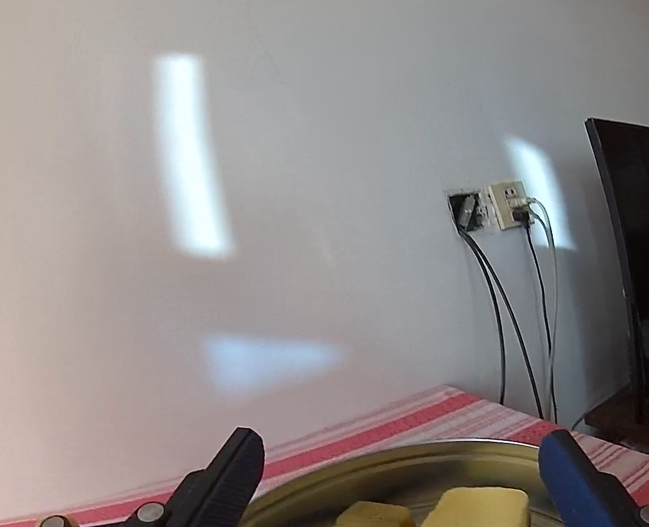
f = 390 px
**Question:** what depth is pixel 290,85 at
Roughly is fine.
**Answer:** 58 centimetres

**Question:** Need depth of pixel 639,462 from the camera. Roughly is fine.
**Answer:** 20 centimetres

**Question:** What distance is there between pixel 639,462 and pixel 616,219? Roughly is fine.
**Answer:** 41 centimetres

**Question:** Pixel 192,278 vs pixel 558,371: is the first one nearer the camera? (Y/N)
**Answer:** Y

